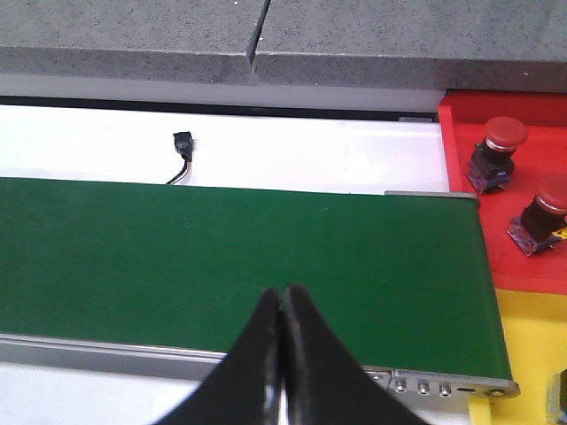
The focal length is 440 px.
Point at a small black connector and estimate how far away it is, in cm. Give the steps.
Location: (183, 139)
Edge pixels: (183, 132), (185, 160)
Span in the image = √((185 - 183)² + (160 - 132)²) = 28 px
Physical span ≈ 3.5 cm
Distance from the camera = focal length · physical span / span in the image = 440 · 3.5 / 28 = 55.0 cm
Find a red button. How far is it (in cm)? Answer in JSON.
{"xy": [507, 132], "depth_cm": 40.0}
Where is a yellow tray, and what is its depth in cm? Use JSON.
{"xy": [534, 318], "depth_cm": 36.8}
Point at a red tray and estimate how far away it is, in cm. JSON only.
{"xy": [465, 111], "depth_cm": 50.5}
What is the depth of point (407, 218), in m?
0.362
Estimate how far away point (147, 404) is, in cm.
35.3
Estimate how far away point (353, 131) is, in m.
0.529
